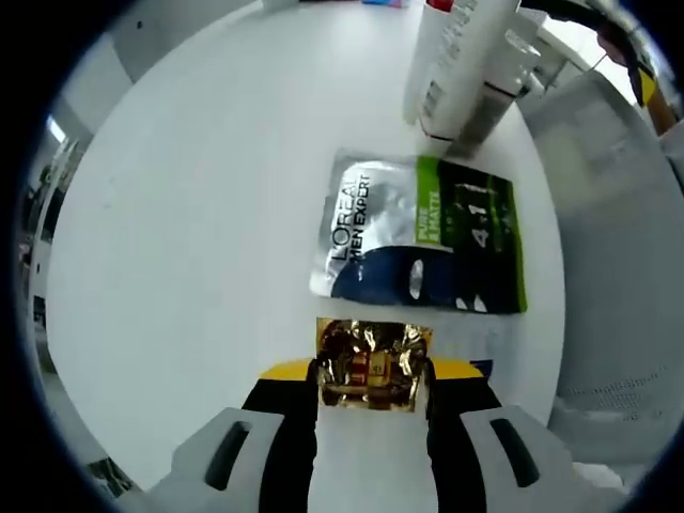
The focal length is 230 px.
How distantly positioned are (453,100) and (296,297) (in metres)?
0.158

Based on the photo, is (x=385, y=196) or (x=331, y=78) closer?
(x=385, y=196)

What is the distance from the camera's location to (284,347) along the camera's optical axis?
131mm

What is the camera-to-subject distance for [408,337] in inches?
4.76

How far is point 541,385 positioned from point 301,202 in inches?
9.85

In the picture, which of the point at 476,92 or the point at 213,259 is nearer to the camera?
the point at 476,92

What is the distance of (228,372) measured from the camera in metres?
0.124

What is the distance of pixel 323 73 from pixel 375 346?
292 millimetres

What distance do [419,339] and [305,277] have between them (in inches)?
3.15

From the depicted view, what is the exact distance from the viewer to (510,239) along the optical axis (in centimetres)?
15.4

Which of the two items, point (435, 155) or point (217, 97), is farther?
point (217, 97)

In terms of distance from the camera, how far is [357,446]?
0.385ft

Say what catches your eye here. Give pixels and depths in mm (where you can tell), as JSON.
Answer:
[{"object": "small gold foil sachet", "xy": [372, 367], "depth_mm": 118}, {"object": "white round table", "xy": [193, 245], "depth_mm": 143}, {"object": "white tubes", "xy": [454, 64]}]

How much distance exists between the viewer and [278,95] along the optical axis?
0.185 meters

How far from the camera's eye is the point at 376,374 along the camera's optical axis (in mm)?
117

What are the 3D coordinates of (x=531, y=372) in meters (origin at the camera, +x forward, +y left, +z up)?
(0.133, -0.139, -0.089)

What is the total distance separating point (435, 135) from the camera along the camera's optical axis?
136 millimetres

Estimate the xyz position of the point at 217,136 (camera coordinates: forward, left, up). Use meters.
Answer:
(0.169, 0.150, 0.132)
